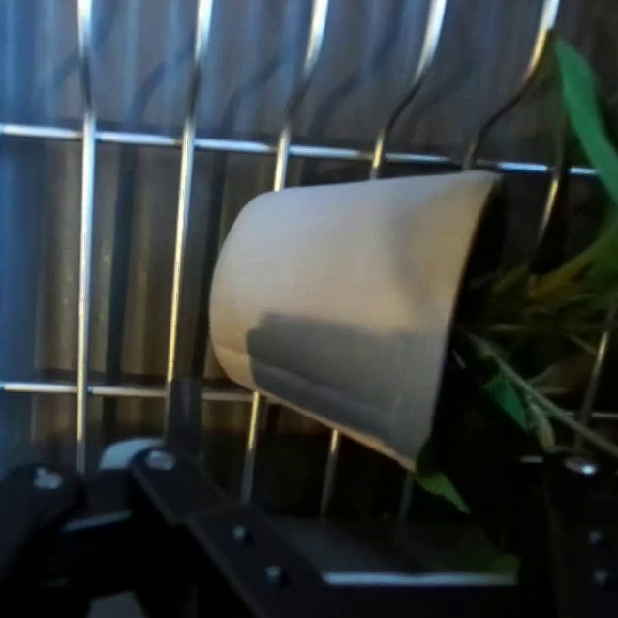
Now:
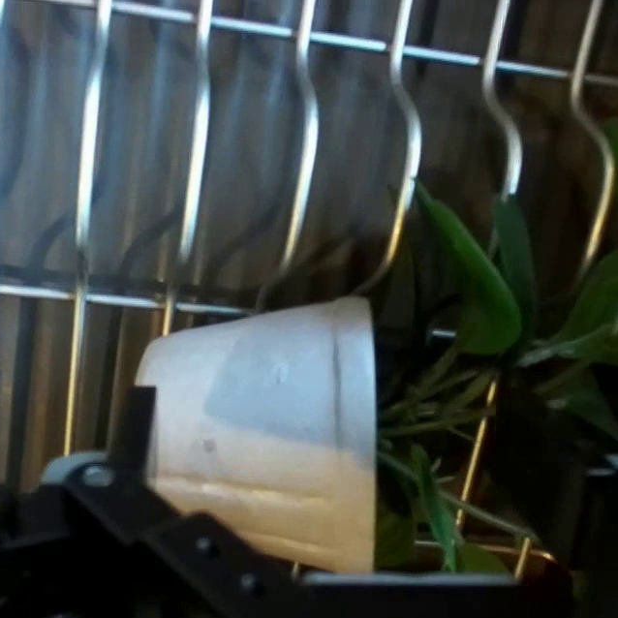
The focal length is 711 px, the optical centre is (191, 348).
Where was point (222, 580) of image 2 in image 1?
on the gripper
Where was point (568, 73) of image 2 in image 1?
out of view
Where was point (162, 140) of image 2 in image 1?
out of view
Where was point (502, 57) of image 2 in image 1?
out of view
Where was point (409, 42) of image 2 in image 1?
out of view
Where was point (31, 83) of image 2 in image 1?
out of view
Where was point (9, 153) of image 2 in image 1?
out of view
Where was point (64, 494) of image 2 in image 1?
on the gripper
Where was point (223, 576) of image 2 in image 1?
on the gripper
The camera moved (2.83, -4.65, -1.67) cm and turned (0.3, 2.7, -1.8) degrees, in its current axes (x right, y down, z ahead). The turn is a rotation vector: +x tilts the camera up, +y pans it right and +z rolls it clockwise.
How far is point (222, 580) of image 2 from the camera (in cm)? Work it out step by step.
Same point in image 1: it moves with the camera, so can't triangulate
Depth ≈ 8.7 cm
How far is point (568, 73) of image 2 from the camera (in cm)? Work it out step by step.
Same point in image 1: out of view, so can't triangulate
Depth ≈ 22.9 cm
